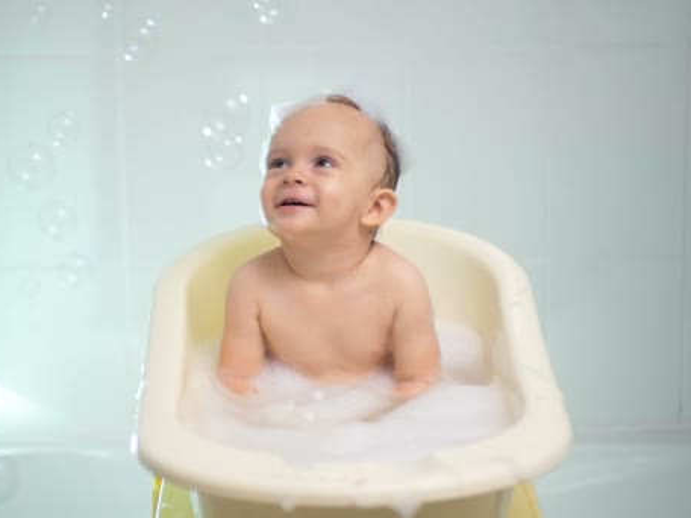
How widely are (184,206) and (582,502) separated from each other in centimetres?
78

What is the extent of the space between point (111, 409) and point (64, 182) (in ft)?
1.29

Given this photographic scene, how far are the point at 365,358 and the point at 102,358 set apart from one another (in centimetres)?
70

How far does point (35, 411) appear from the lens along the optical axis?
166 centimetres

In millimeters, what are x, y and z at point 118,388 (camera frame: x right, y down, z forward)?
(-383, 219, 1667)

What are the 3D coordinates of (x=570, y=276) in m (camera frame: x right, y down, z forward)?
(0.37, 0.03, 1.64)

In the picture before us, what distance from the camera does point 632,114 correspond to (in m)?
1.60

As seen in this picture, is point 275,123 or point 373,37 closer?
point 275,123

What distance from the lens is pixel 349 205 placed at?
1049 mm

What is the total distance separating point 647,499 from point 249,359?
776 millimetres

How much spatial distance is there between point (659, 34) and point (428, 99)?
38 cm

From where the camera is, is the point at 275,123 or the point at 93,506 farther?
the point at 93,506

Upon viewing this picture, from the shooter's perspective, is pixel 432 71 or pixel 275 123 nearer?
pixel 275 123

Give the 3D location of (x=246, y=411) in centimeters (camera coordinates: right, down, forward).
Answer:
(-10, 16, 102)

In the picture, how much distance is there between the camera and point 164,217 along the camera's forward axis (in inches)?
63.4

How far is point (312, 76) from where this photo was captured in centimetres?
157

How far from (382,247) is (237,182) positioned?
532 mm

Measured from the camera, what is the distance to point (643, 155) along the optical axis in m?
1.61

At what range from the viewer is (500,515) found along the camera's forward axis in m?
0.82

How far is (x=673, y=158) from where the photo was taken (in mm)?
1612

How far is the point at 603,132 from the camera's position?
1600mm
